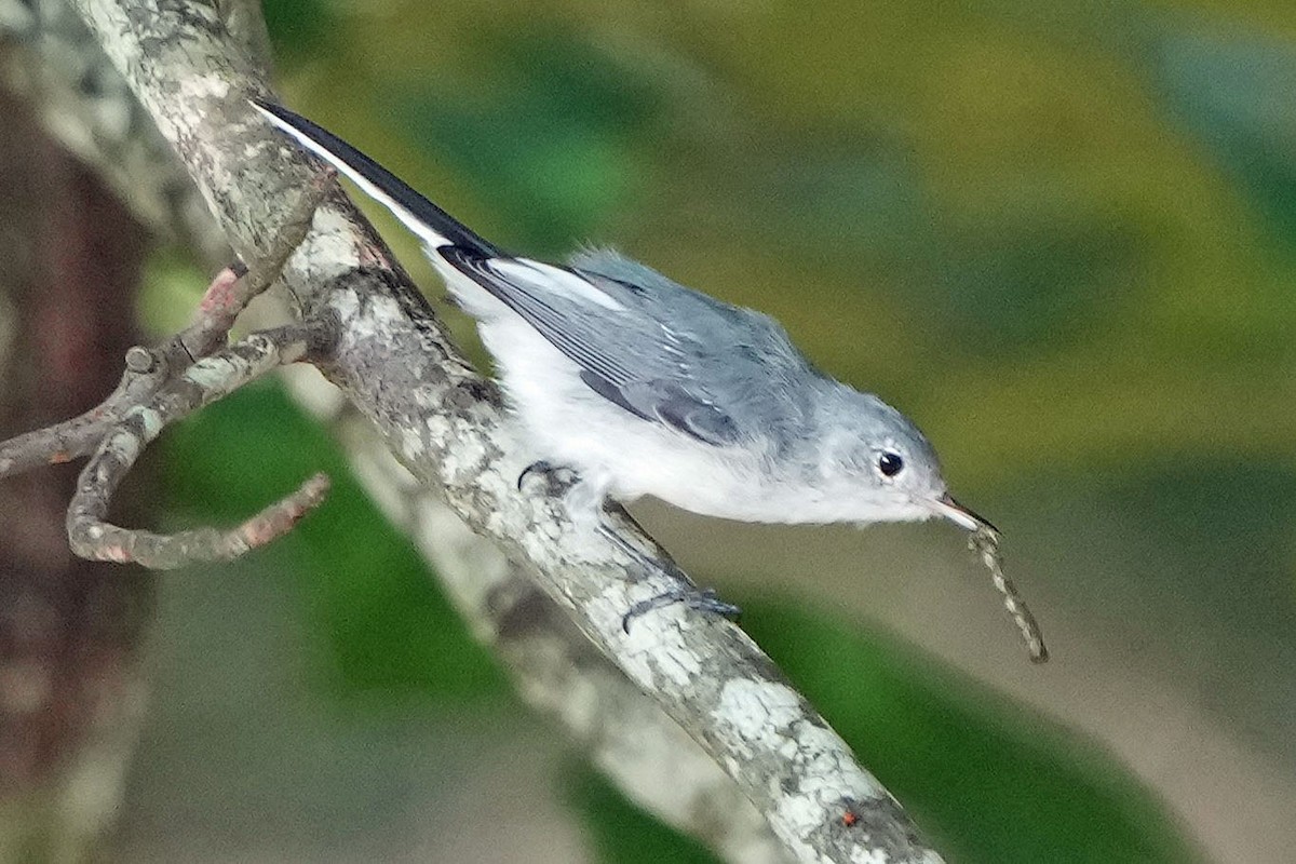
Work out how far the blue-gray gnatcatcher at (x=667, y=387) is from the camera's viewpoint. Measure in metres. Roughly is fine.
0.22
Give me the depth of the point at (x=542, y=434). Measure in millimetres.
219
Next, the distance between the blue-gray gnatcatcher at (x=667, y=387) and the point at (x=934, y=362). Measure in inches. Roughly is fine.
3
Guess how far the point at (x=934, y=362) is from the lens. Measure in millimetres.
284
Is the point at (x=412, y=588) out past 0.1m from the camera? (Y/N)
Y
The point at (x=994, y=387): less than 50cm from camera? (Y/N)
Y
